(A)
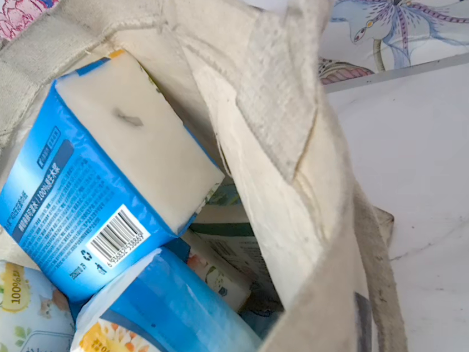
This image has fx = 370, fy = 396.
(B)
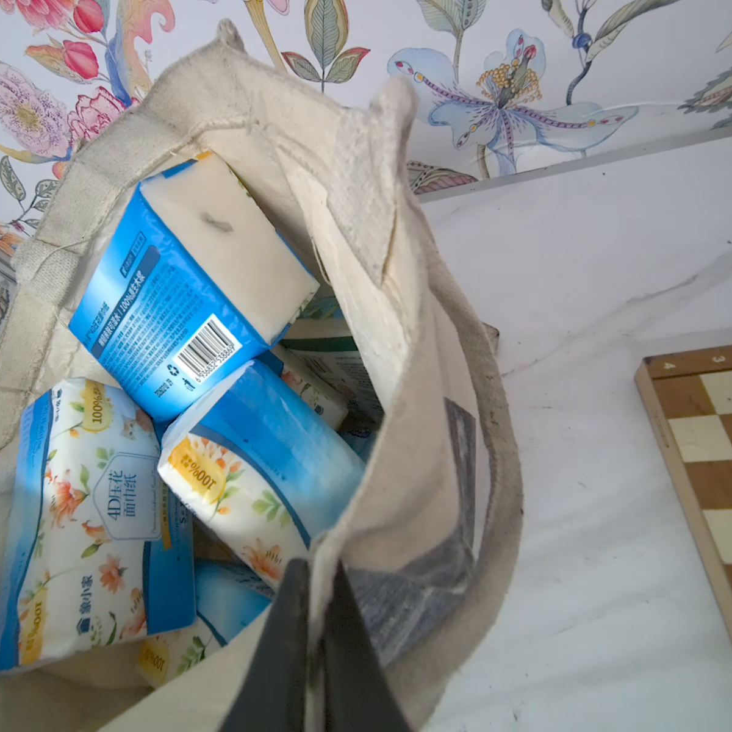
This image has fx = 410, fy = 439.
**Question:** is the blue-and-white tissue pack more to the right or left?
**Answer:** left

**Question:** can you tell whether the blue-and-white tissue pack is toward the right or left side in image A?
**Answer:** left

